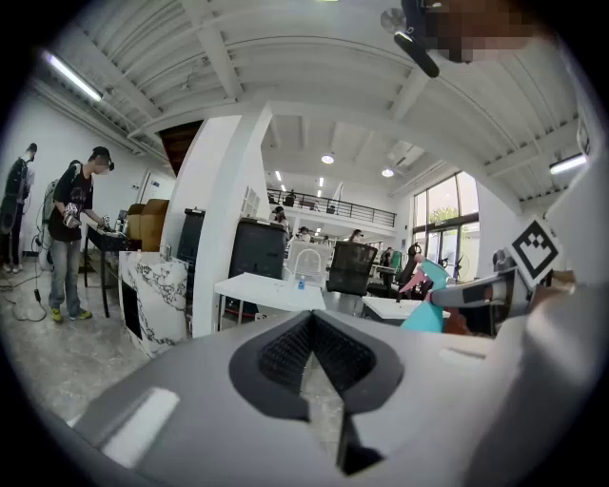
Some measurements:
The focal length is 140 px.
the point at (322,146) further from lens than the bottle near (425,311)
yes
Out of the point at (213,142) and the point at (272,182), which is closer in?
the point at (213,142)
Depth reading at the point at (228,206)? Use m.
1.10 m
Compare the depth of the point at (327,290) and the point at (298,317). Which is farther?
the point at (327,290)
How much distance separates the camera from the point at (184,170)? Use m.
1.35 m
What is the true 3D distance from the point at (298,317) to the bottle near (425,311)? Use m.
0.22 m
